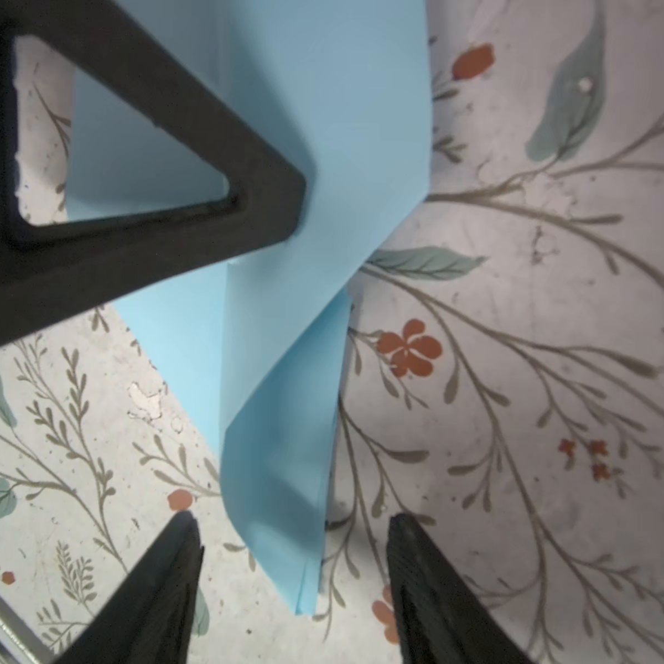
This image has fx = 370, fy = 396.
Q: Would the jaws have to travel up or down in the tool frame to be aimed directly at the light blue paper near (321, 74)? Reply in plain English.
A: In the gripper frame, the vertical direction toward the light blue paper near (321, 74) is up.
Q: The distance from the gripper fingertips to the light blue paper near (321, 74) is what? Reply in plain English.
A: The distance from the fingertips to the light blue paper near (321, 74) is 11.0 centimetres.
